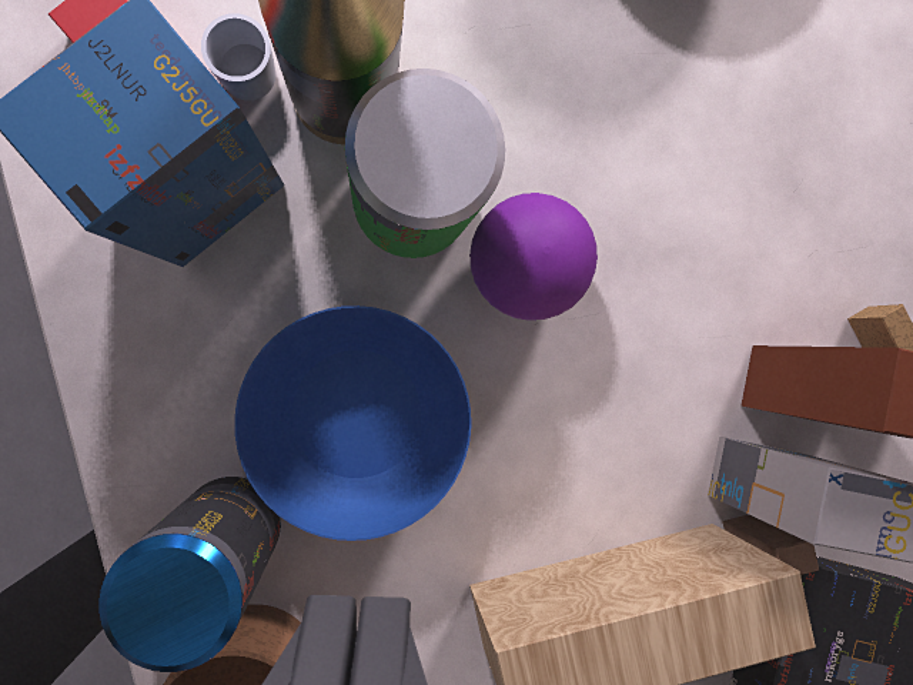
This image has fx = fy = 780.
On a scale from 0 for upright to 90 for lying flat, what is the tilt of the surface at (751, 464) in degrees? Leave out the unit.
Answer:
0
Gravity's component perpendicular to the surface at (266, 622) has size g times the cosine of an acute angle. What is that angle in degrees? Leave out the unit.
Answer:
89
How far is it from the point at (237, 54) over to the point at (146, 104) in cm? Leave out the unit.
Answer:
15.3
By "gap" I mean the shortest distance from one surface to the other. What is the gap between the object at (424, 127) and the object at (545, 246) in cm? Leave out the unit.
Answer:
0.5
